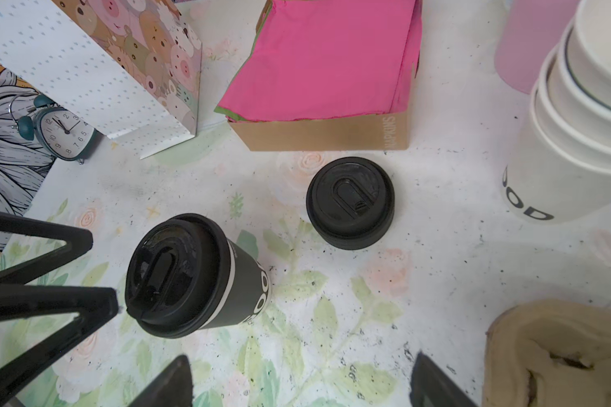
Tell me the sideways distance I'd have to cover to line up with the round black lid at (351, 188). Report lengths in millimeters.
47 mm to the right, roughly.

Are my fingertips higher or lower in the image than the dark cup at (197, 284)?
In the image, the fingertips appear lower than the dark cup at (197, 284).

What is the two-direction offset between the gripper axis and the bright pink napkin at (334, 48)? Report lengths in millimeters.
It's 38 mm to the right and 100 mm up in the gripper's frame.

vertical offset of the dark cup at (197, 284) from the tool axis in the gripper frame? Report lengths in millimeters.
The TCP, moving up or down in the end effector's frame to center on the dark cup at (197, 284), needs to go 41 mm down.

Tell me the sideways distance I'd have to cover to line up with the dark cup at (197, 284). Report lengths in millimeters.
73 mm to the left, roughly.

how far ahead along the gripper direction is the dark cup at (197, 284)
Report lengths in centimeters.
Around 8.6 cm to go.

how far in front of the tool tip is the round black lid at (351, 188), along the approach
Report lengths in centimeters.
About 19.2 cm.

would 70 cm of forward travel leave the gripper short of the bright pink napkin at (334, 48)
no

